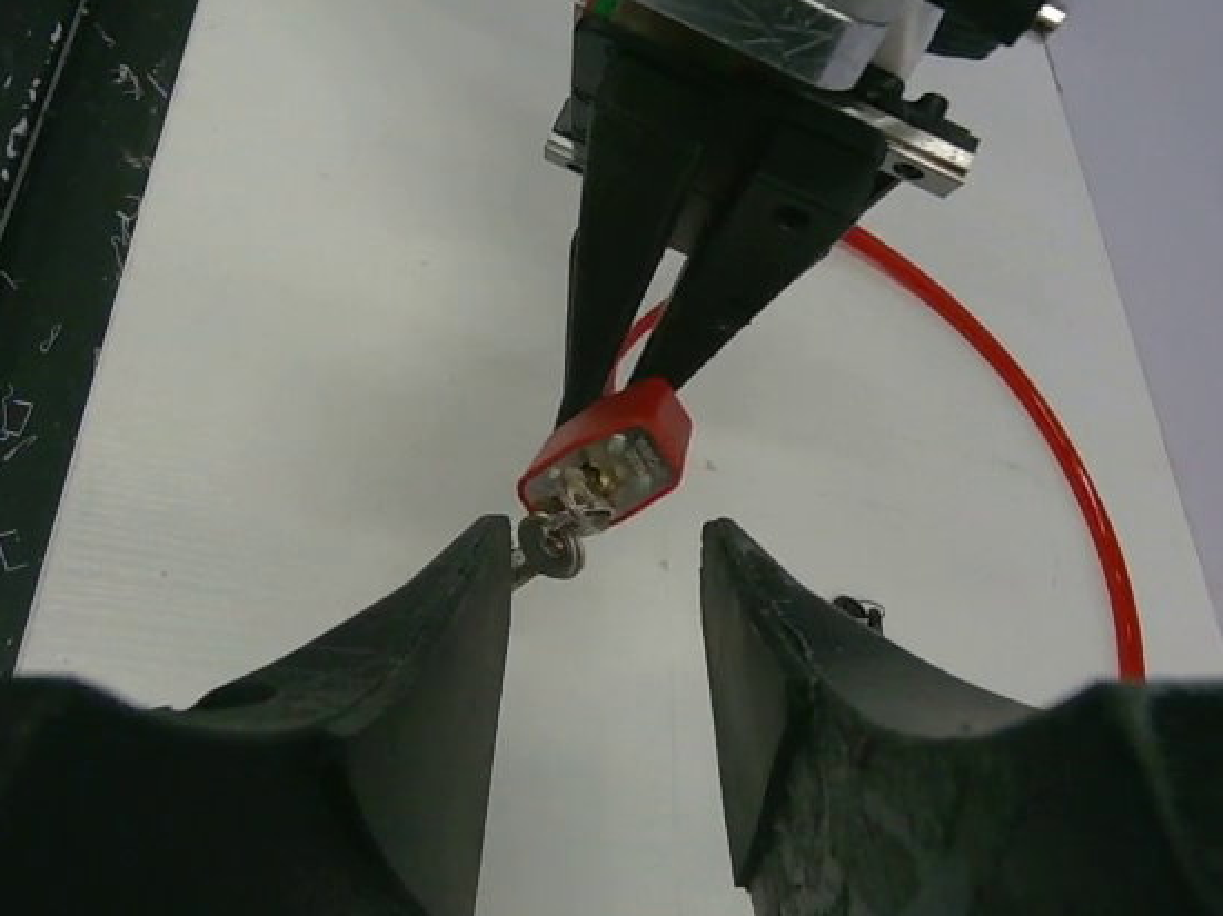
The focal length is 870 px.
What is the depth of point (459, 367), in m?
0.381
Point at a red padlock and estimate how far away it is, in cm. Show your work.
Pixel: (617, 454)
Opposite edges: (534, 512), (686, 411)
Apparent size = √((686 − 534)² + (512 − 411)²) = 182 px
Physical size ≈ 4.0 cm
Depth = focal length × physical size / apparent size = 870 × 4.0 / 182 = 19.1 cm
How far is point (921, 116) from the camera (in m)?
0.162
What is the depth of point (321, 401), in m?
0.344
